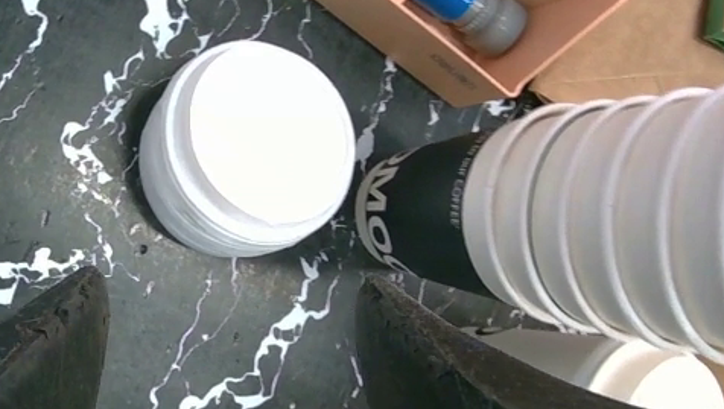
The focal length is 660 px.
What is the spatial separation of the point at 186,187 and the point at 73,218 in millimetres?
62

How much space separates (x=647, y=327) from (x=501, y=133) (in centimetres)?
9.1

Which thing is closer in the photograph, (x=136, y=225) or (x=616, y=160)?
(x=616, y=160)

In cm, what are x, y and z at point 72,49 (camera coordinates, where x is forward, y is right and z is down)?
(27.4, -12.8, -6.9)

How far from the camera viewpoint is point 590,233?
22.2 cm

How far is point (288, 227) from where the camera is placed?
27.1 cm

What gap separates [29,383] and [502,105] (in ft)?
1.188

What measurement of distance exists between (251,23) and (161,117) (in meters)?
0.088

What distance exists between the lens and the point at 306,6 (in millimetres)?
340

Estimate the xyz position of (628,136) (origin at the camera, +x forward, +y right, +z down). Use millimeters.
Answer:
(220, 81, -21)

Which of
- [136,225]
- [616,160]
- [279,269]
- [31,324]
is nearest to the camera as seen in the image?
[31,324]

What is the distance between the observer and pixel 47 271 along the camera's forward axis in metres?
0.268

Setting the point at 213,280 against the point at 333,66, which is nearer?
the point at 213,280

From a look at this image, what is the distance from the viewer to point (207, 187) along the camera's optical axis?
253 mm

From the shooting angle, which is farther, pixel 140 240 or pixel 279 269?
pixel 279 269

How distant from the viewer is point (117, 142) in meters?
0.285

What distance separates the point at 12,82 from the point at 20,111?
0.013 metres

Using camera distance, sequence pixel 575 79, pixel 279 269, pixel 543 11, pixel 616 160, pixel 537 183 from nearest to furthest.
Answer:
pixel 616 160
pixel 537 183
pixel 279 269
pixel 543 11
pixel 575 79

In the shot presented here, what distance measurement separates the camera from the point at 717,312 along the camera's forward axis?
0.651 ft

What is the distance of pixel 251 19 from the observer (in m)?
0.323

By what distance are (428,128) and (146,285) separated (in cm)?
18.1

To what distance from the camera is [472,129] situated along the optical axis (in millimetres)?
401

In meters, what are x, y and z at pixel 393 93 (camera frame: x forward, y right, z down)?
(0.370, 0.016, -0.061)
